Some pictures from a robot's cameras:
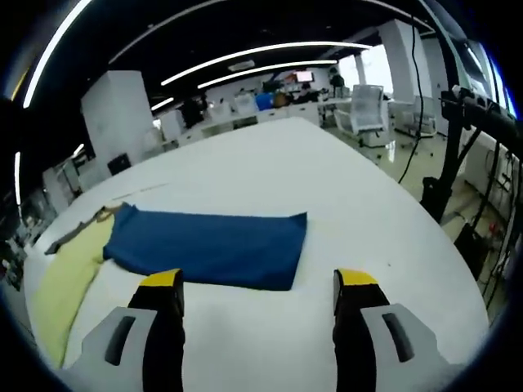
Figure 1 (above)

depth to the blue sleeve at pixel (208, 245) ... 17.9 cm
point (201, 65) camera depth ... 370.9 cm
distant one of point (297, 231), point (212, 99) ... point (212, 99)
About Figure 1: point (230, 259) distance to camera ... 15.7 cm
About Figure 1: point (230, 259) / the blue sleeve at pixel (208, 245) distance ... 3.6 cm
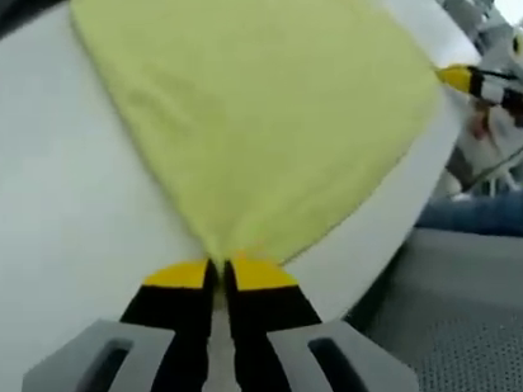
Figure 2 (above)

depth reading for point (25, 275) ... 9.0 cm
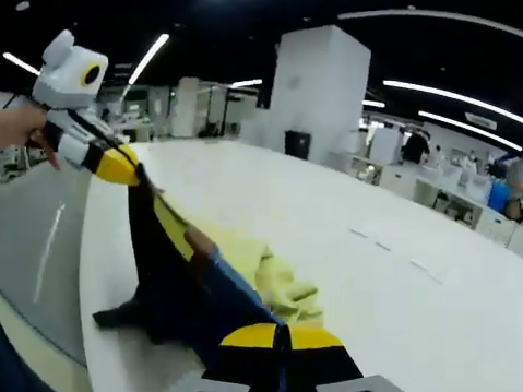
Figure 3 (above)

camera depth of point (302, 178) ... 98.3 cm
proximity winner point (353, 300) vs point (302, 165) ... point (353, 300)
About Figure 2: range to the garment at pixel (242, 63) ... 16.3 cm
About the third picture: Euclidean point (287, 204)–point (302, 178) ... 34.6 cm
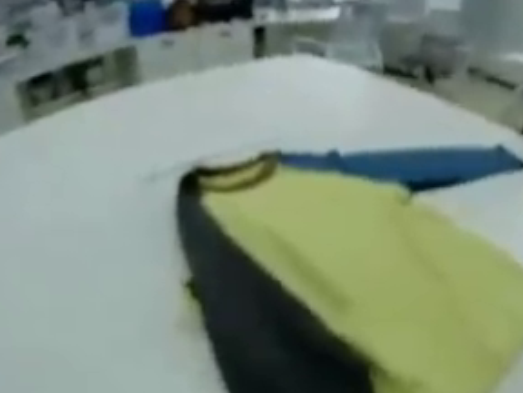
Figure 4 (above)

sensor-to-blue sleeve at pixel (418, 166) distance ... 55.9 cm
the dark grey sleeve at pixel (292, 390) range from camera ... 24.4 cm
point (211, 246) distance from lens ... 39.4 cm
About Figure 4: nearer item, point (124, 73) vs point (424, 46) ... point (124, 73)
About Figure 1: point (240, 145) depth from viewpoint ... 56.7 cm
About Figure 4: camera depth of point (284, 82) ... 98.5 cm
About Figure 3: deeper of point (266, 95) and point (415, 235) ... point (266, 95)
